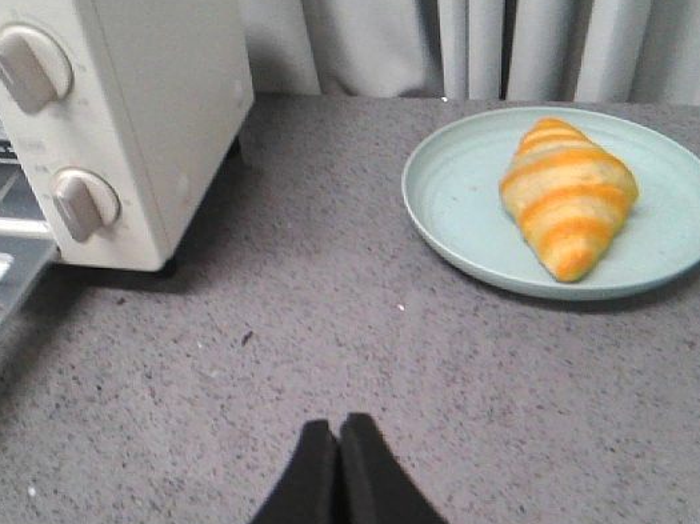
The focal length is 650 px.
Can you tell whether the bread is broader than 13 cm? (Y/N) N
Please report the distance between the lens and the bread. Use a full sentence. The distance from the camera to the bread is 40.0 cm.
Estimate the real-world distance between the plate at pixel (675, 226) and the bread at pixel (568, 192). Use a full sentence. Measured point to point, the plate at pixel (675, 226) and the bread at pixel (568, 192) are 8.4 cm apart.
